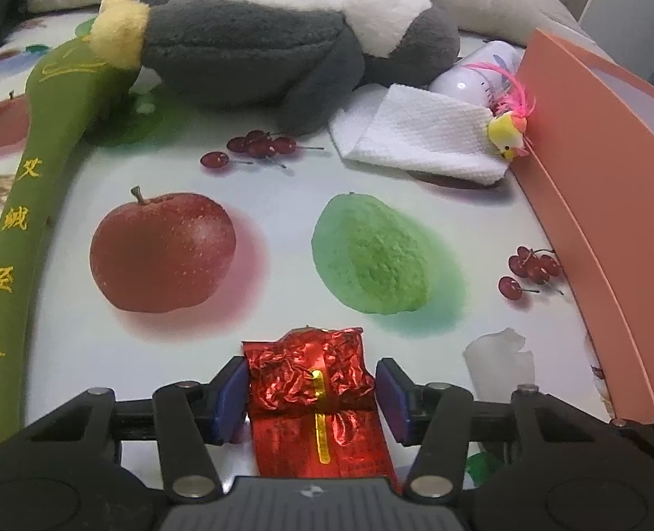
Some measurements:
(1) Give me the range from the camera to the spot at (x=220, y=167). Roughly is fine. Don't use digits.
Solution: Twenty-six centimetres
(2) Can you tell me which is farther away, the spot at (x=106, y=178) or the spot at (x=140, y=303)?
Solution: The spot at (x=106, y=178)
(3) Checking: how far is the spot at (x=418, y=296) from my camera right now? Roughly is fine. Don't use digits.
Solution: Twenty-two centimetres
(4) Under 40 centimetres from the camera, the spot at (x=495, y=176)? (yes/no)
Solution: Yes
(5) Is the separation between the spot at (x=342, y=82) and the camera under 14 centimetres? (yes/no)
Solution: No
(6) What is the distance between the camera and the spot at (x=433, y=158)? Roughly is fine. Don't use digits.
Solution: Twenty-nine centimetres
